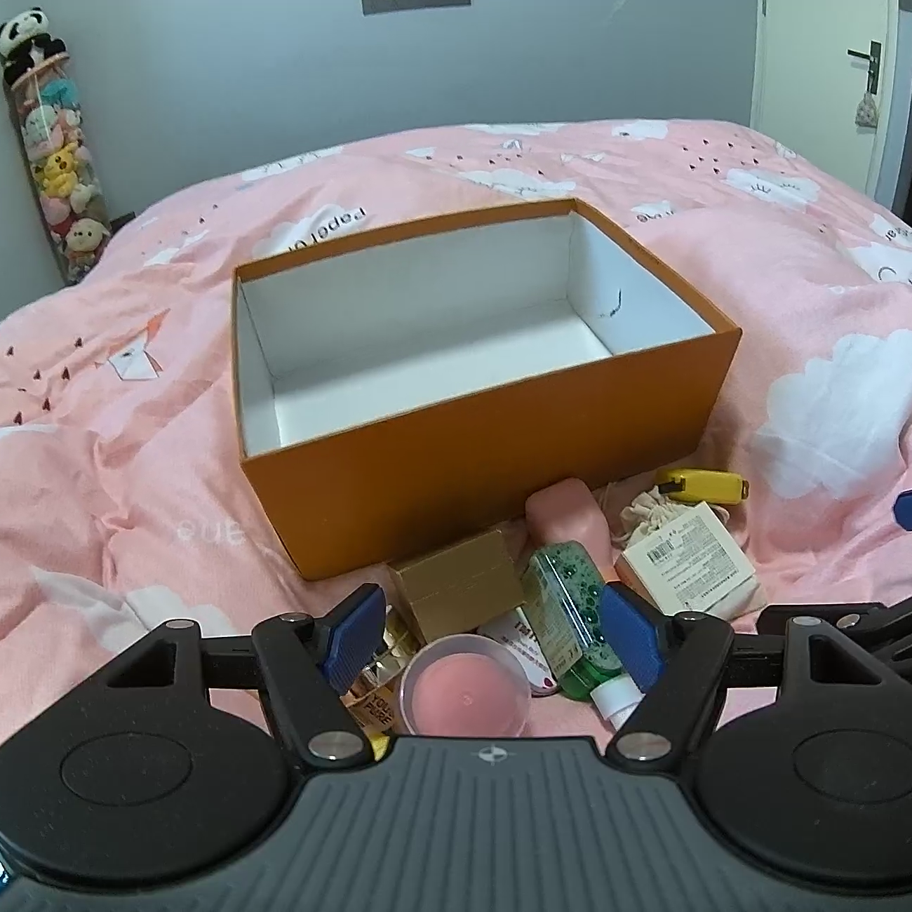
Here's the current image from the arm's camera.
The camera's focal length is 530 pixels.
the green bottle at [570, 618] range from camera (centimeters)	25.3
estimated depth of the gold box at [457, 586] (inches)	10.4
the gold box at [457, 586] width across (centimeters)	6.0
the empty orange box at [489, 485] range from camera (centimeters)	30.4
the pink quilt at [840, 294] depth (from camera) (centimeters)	31.1
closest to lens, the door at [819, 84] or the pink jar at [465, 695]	pink jar
